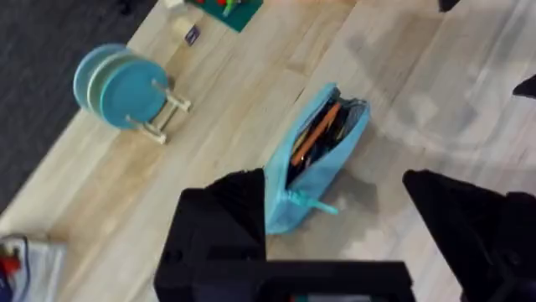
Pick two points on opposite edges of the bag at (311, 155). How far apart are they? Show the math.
Actual span ~ 22.2 cm
Opposite edges: (286, 232), (335, 86)
Apparent span = sqrt((335 - 286)**2 + (232 - 86)**2) = 154 px
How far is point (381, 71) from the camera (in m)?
0.494
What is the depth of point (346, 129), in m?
0.450
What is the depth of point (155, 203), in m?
0.491
